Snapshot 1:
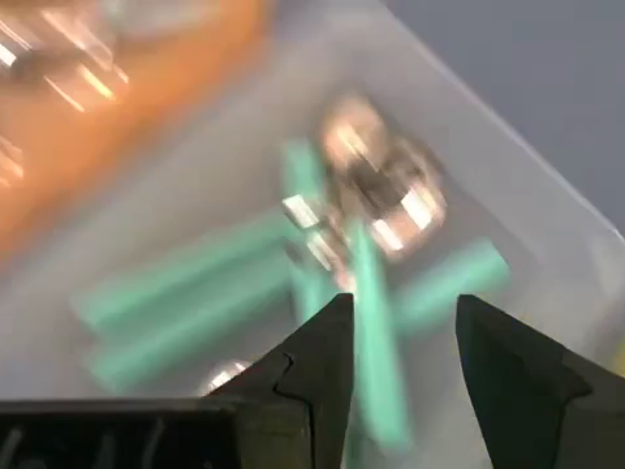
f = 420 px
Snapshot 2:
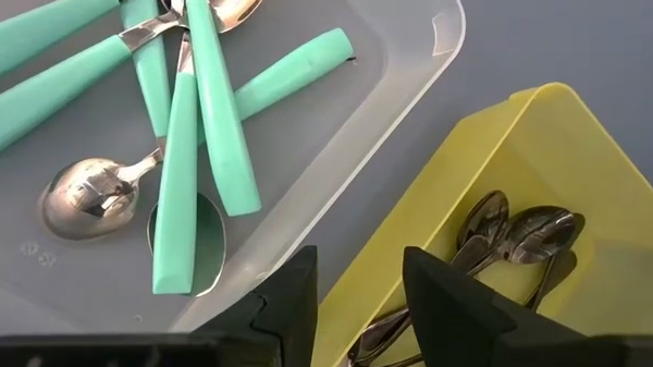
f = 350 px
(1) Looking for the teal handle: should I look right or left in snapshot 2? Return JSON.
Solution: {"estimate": "left"}
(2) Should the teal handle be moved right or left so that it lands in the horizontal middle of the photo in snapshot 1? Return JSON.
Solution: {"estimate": "right"}
